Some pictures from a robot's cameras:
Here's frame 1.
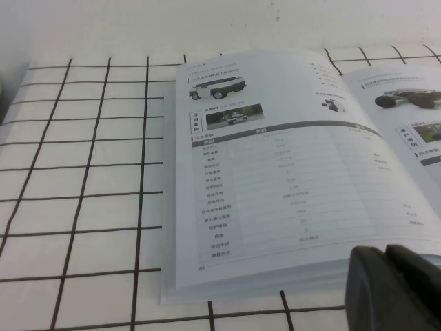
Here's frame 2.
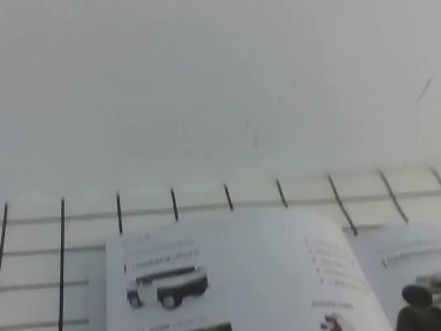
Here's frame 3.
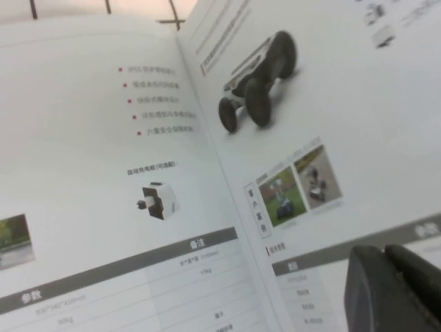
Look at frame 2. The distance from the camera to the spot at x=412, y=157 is sixty-nine centimetres.
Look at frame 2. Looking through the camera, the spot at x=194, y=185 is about sixty-five centimetres away.
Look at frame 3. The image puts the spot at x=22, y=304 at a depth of twenty-one centimetres.
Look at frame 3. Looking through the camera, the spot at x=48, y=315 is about twenty-one centimetres away.
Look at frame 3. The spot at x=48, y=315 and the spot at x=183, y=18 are twenty-four centimetres apart.
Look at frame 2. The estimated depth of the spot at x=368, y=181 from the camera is sixty-eight centimetres.
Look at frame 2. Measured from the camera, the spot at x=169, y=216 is sixty-two centimetres away.
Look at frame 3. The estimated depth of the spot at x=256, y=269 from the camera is twenty-seven centimetres.
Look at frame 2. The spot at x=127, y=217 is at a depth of sixty-one centimetres.
